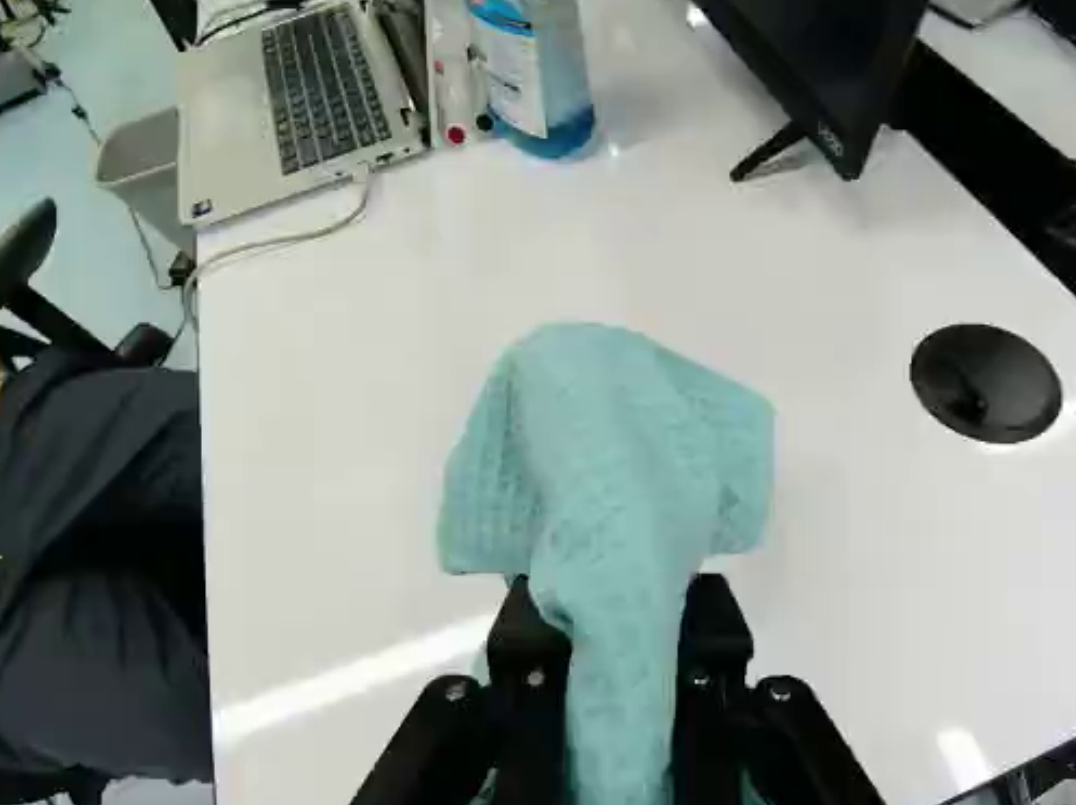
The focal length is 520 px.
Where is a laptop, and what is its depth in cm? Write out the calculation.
Location: (310, 94)
Opposite edges: (180, 143), (403, 67)
Size in pixels = √((403 − 180)² + (143 − 67)²) = 236 px
Actual size ≈ 22.9 cm
Distance = focal length × actual size / size in pixels = 520 × 22.9 / 236 = 50.5 cm
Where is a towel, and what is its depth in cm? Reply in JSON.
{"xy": [605, 438], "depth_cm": 12.8}
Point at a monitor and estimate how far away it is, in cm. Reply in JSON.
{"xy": [806, 20], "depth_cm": 34.0}
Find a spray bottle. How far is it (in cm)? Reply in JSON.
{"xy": [527, 53], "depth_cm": 37.6}
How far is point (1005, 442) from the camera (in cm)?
31.0
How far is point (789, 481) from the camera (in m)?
0.311
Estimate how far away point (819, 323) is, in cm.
35.8
